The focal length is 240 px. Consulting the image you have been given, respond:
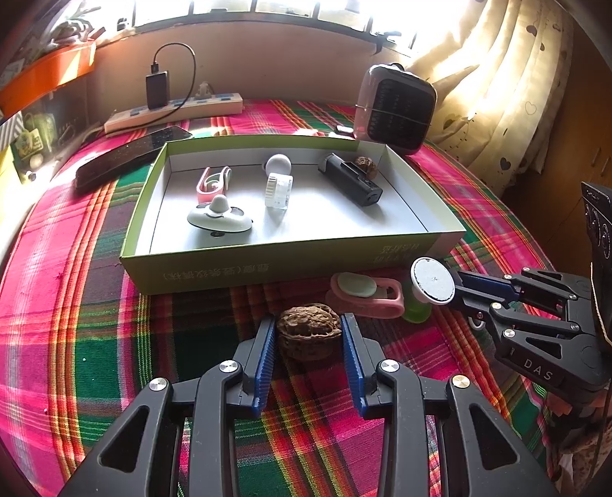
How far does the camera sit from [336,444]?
8.8cm

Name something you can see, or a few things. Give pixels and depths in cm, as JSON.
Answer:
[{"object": "box", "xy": [199, 267], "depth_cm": 11.5}, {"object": "walnut", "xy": [310, 332], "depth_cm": 10.4}]

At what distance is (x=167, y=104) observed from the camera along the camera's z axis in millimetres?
312

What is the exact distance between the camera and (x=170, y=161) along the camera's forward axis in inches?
7.75

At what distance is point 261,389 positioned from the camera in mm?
73

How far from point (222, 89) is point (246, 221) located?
1.524 feet

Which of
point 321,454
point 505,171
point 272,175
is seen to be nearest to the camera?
point 321,454

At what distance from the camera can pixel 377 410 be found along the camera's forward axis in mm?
61

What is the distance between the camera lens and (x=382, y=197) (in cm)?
23.3

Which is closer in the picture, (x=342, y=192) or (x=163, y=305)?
(x=163, y=305)

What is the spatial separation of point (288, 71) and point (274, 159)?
40.6 centimetres

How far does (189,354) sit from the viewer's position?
0.11 metres

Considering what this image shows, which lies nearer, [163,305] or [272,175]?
[163,305]

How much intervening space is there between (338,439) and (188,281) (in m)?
0.12

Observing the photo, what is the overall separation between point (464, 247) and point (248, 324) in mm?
220

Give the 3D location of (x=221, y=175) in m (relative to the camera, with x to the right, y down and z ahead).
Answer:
(-0.070, -0.061, 0.183)

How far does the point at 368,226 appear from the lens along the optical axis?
0.20 m

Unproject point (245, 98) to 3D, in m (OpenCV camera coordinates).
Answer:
(-0.138, -0.347, 0.463)
